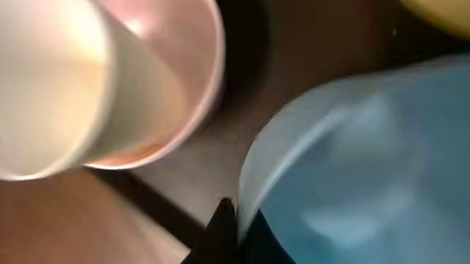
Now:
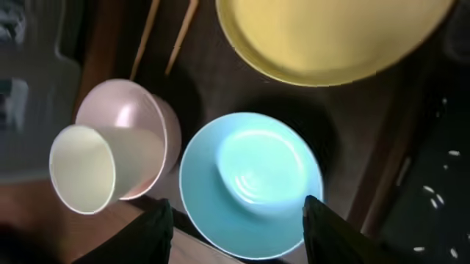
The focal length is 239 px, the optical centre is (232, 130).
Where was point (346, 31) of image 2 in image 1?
out of view
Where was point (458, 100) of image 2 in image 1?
out of view
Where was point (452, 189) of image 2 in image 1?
out of view
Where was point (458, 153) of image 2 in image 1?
out of view
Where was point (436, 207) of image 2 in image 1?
out of view
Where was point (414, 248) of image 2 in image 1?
out of view
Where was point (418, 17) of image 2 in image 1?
out of view
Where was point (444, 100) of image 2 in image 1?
out of view
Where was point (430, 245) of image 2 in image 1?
out of view
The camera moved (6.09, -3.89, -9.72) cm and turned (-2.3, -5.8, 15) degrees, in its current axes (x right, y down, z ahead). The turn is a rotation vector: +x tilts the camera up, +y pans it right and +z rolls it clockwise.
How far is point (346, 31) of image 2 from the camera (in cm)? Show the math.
Same point in image 1: out of view, so can't triangulate
Depth ≈ 20.0 cm
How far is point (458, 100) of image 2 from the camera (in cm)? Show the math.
Same point in image 1: out of view, so can't triangulate
Depth ≈ 17.8 cm
